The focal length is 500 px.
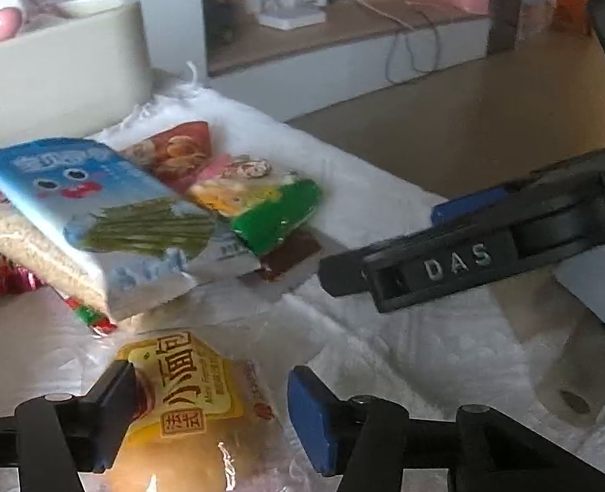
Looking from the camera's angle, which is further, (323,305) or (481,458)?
(323,305)

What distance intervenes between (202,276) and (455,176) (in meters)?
1.310

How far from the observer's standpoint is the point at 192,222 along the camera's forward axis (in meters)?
0.234

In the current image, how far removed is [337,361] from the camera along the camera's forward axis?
0.209m

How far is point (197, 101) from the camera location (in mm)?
413

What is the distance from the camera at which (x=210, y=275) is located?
0.219 meters

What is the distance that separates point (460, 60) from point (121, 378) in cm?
228.0

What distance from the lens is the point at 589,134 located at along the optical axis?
5.775 ft

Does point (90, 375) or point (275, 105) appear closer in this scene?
point (90, 375)

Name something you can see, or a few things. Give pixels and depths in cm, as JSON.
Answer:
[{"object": "small bread packet", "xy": [198, 420], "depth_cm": 12.7}]

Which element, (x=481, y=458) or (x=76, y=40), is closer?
(x=481, y=458)

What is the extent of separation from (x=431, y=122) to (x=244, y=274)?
61.09 inches

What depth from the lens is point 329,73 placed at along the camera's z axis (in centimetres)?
156.7

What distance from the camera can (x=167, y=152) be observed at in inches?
12.45

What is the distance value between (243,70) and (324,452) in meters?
1.343

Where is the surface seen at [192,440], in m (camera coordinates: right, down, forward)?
(-0.027, 0.051, 0.123)

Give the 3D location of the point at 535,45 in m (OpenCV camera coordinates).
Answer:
(1.459, -1.184, 2.667)

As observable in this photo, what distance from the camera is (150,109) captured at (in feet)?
1.277
